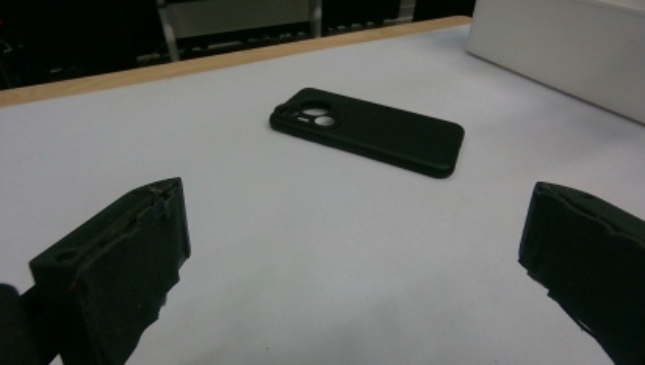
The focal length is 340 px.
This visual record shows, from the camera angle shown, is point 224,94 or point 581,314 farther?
point 224,94

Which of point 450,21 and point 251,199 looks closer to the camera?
point 251,199

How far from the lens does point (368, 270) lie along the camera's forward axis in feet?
0.65

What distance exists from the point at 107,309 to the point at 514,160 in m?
0.30

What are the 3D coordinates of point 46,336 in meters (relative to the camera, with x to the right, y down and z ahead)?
(-0.045, 0.025, 0.056)

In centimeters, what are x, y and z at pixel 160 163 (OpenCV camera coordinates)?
(-12.7, -1.5, 26.5)

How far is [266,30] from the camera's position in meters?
1.76

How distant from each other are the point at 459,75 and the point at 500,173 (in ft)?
0.62

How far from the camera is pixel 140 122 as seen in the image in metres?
0.31

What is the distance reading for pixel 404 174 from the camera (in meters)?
0.26

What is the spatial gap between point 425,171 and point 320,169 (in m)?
0.08

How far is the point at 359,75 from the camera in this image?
1.312 ft

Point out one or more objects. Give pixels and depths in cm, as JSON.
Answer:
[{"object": "black phone", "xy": [368, 130], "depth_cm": 29.2}]

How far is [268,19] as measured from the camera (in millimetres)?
1721

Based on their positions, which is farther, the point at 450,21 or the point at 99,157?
the point at 450,21

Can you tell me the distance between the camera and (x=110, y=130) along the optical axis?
0.30 metres

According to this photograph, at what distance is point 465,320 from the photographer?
17.6 cm

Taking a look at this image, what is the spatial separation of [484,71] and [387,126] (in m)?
0.21
